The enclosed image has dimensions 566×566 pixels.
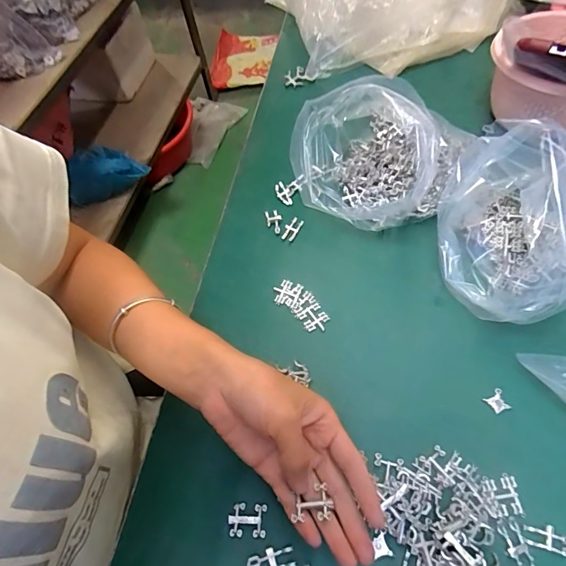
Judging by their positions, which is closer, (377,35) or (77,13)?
(377,35)

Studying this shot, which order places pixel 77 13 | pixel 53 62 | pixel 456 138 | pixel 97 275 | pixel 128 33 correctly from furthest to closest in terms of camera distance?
1. pixel 128 33
2. pixel 77 13
3. pixel 53 62
4. pixel 456 138
5. pixel 97 275

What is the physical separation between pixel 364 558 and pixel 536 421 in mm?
182

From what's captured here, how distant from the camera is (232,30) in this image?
6.625 ft

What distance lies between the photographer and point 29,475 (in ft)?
0.61

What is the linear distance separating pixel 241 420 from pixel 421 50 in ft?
1.83

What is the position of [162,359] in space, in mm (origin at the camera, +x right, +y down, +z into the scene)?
(-89, 57, 296)

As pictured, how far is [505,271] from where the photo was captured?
1.260 ft

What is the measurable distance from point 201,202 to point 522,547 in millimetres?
1372

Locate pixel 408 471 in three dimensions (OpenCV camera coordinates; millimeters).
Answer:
(97, 145, 307)

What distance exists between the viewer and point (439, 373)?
353mm

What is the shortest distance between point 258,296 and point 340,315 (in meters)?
0.08

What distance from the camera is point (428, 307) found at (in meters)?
0.38

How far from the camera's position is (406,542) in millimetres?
281

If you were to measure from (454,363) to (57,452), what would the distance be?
1.015ft

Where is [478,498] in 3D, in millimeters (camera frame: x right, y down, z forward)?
(144, 159, 294)

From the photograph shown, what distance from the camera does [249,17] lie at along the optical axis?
2013mm

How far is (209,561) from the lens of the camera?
291 millimetres

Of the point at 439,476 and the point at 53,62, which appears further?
the point at 53,62

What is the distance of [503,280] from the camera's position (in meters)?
0.38

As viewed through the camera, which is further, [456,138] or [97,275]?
[456,138]

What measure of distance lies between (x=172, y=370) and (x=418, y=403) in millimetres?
206

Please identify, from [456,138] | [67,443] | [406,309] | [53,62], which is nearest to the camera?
[67,443]
